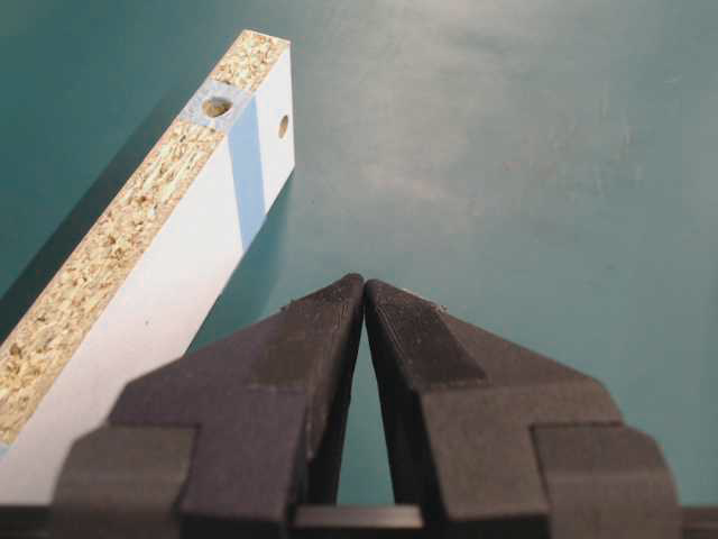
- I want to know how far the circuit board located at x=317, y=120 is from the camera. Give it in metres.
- not in the image
